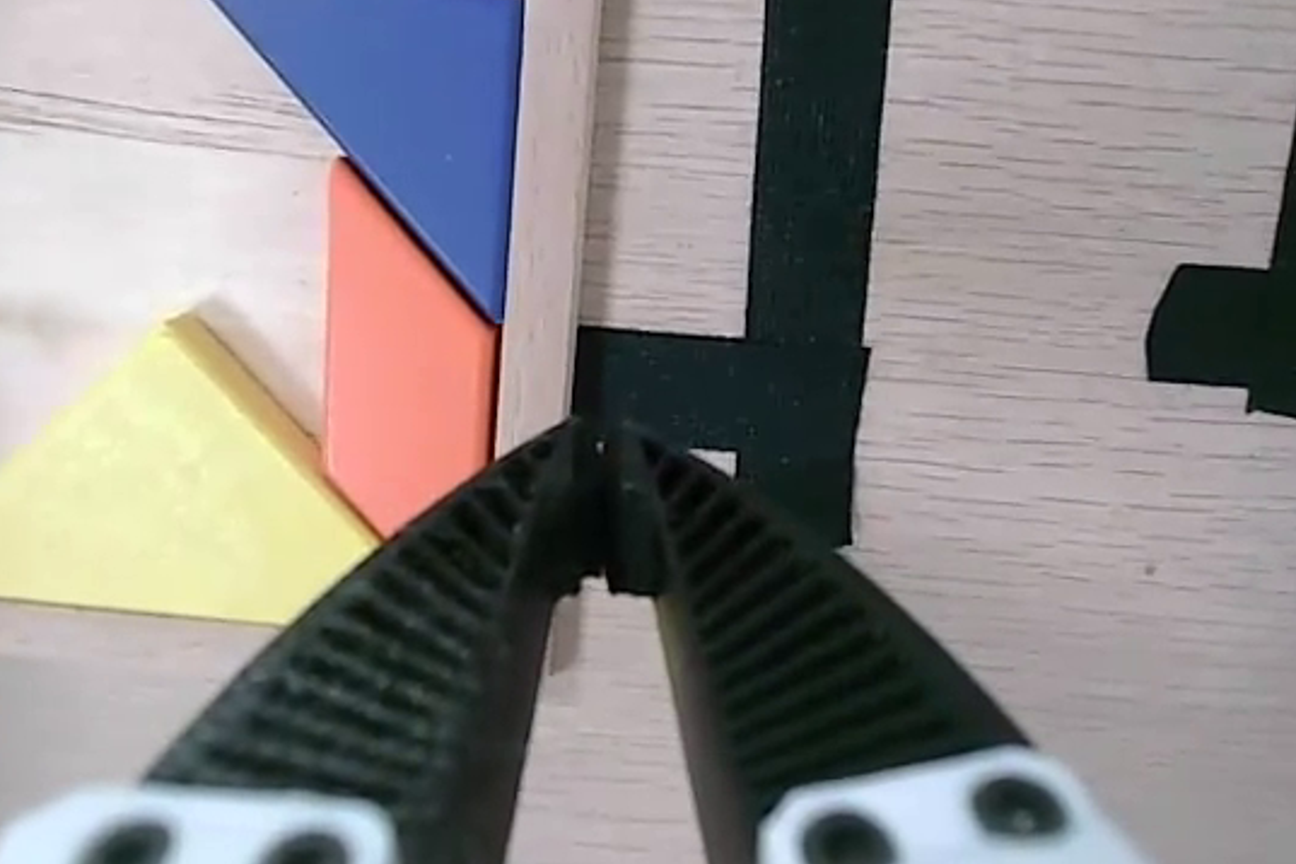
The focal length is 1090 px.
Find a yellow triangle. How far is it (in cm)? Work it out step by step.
Position in the image: (170, 495)
Edges: (41, 433), (205, 616)
Size in the image = sqrt((205 - 41)^2 + (616 - 433)^2) = 246 px
True size ≈ 3.8 cm
Depth = focal length * true size / size in the image = 1090 * 3.8 / 246 = 16.8 cm
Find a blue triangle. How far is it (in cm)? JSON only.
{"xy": [406, 68], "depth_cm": 16.0}
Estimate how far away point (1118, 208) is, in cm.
16.6
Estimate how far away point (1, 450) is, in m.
0.180
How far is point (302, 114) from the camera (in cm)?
16.7
